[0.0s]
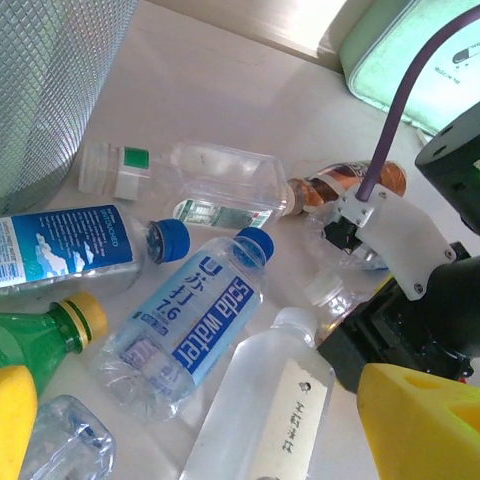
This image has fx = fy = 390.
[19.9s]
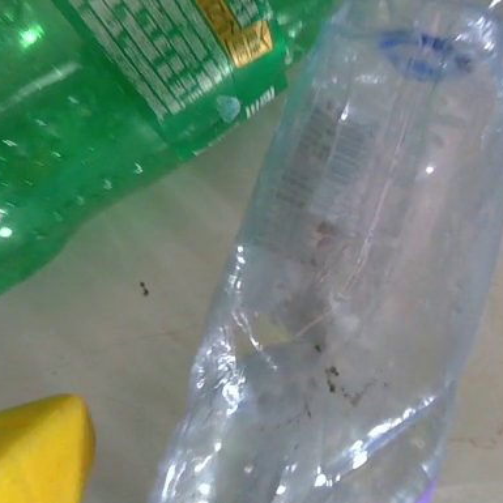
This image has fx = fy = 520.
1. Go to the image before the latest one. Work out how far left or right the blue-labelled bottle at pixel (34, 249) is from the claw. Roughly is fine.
9 cm to the left
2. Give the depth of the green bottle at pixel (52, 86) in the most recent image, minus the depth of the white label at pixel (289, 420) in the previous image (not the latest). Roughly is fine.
-13 cm
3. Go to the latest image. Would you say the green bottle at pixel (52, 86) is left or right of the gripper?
left
